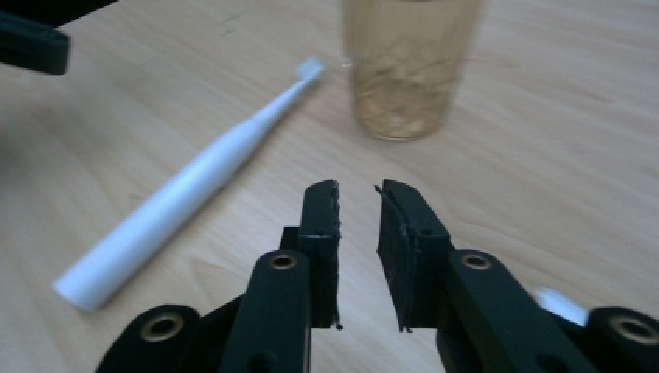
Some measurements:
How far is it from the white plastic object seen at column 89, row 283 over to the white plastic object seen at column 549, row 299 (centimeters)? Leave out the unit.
23.3
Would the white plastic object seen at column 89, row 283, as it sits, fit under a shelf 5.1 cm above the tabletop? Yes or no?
Yes.
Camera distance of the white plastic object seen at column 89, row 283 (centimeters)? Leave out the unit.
17.6
